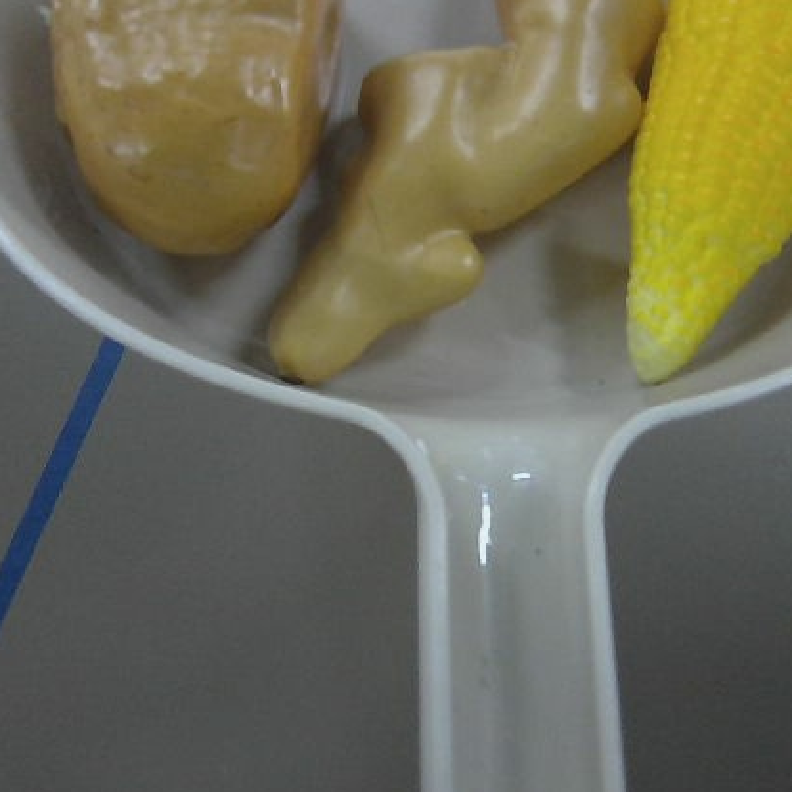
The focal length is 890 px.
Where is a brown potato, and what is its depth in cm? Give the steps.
Location: (192, 37)
Edges: (56, 92), (330, 92)
Span in the image = 330 − 56 = 274 px
Physical span ≈ 4.8 cm
Depth = focal length × physical span / span in the image = 890 × 4.8 / 274 = 15.6 cm
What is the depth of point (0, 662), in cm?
34.7
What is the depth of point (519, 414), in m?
0.154
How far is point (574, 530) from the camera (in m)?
0.132
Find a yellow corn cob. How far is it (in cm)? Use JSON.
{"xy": [773, 16], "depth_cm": 16.4}
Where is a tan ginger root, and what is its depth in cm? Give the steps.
Location: (481, 131)
Edges: (377, 68), (527, 211)
Span in the image = √((527 − 377)² + (211 − 68)²) = 207 px
Physical span ≈ 4.0 cm
Depth = focal length × physical span / span in the image = 890 × 4.0 / 207 = 17.2 cm
